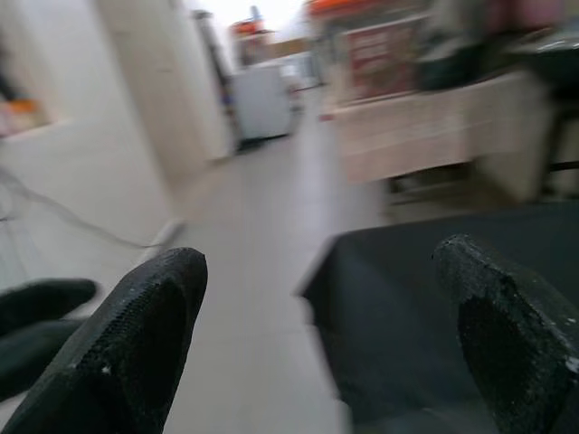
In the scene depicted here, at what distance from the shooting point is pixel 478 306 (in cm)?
8.0

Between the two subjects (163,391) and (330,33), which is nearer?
(163,391)

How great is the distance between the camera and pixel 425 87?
0.97 meters

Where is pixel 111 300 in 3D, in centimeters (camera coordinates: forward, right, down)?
(6.9, -3.3, 1.6)

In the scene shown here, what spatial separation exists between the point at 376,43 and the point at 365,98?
0.451 feet

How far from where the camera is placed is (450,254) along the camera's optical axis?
97mm

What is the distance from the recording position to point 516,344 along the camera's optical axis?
0.224 ft

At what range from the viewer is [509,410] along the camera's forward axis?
7.0 cm

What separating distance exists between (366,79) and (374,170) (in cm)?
25.0

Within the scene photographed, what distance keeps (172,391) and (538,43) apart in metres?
1.02

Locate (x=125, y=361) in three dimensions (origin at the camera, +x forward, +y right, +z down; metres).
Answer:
(0.063, -0.028, 0.025)

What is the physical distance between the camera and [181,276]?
81 millimetres

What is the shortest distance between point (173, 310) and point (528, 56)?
3.230ft

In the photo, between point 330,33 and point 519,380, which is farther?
point 330,33

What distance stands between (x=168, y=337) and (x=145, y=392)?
0.037 ft

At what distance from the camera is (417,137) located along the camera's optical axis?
100.4 cm

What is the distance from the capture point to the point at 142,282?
0.07 metres

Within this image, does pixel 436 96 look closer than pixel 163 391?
No

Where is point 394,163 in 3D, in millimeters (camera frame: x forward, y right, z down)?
(1039, 297, -140)

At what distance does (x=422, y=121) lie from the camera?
988 mm
